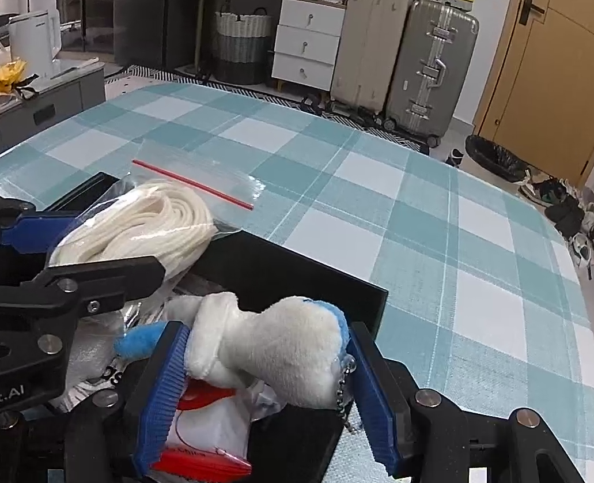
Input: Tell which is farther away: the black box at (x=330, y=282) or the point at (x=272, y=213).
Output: Probably the point at (x=272, y=213).
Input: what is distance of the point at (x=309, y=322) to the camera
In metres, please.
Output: It's roughly 0.107 m from the lens.
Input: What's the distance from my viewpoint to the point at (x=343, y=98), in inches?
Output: Looks like 69.9 in.
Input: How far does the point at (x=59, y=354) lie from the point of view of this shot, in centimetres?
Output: Maybe 7.3 cm.
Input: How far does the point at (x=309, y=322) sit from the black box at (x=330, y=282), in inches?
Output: I'd say 2.4 in.
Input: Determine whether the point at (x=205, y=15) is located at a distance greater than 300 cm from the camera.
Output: No.
